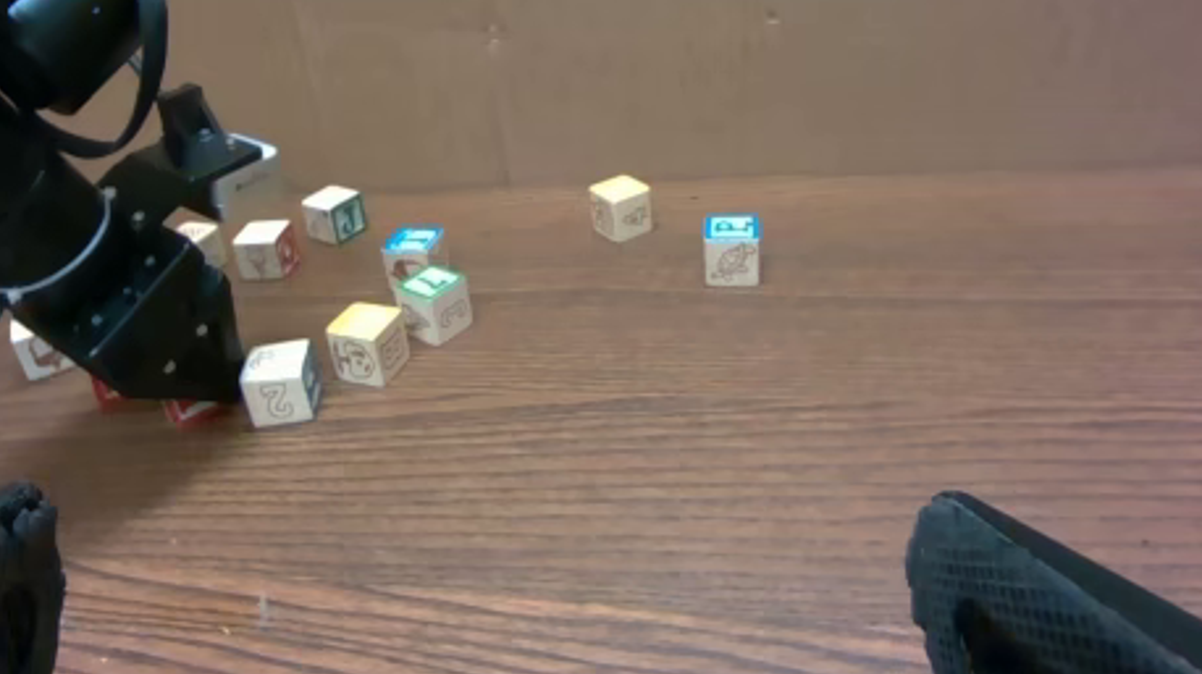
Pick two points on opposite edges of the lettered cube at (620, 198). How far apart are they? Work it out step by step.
Actual size ≈ 4.1 cm
Opposite edges: (618, 176), (624, 239)
Apparent size = √((624 − 618)² + (239 − 176)²) = 63 px
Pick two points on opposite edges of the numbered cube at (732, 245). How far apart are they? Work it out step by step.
Actual size ≈ 3.8 cm
Opposite edges: (732, 216), (732, 284)
Apparent size = 284 − 216 = 68 px
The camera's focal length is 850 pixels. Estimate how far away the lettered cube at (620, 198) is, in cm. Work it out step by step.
Depth = focal length × actual size / apparent size = 850 × 4.1 / 63 = 55.3 cm
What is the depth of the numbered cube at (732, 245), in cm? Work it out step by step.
Depth = focal length × actual size / apparent size = 850 × 3.8 / 68 = 47.5 cm
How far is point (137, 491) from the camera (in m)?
0.392
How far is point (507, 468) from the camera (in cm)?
37.4
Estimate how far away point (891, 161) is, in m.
0.590
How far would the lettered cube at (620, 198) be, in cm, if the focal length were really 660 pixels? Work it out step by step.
Depth = focal length × actual size / apparent size = 660 × 4.1 / 63 = 43.0 cm
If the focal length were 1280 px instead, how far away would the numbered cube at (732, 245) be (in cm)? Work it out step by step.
Depth = focal length × actual size / apparent size = 1280 × 3.8 / 68 = 71.5 cm
